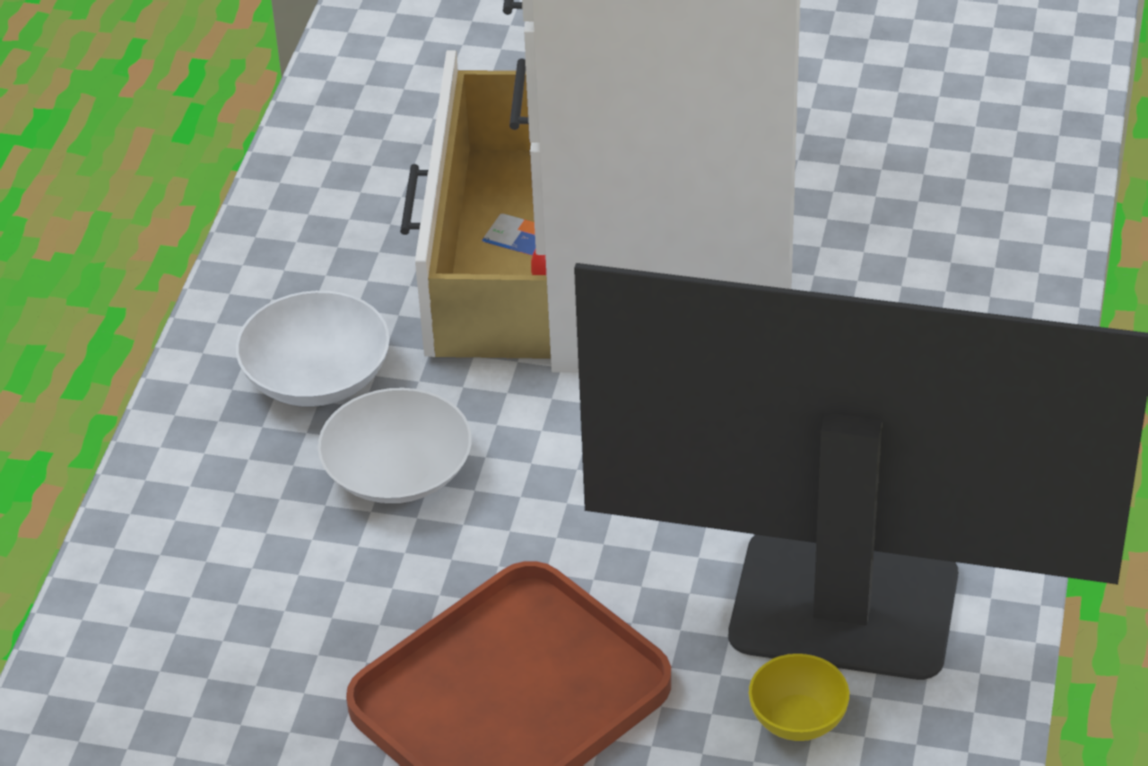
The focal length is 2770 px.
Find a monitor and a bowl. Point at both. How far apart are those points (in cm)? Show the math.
Monitor: pixel (856, 449), depth ≈ 264.3 cm
Bowl: pixel (798, 696), depth ≈ 275.8 cm
Offset across the image ≈ 25.2 cm
Depth offset = 275.8 − 264.3 = 11.5 cm
Distance = √(offset across the image² + depth offset²) = √(25.2² + 11.5²) = 27.7 cm
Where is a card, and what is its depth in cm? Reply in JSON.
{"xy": [512, 234], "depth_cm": 326.2}
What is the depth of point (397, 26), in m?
3.58
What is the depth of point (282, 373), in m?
3.12
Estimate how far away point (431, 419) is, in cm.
303.0
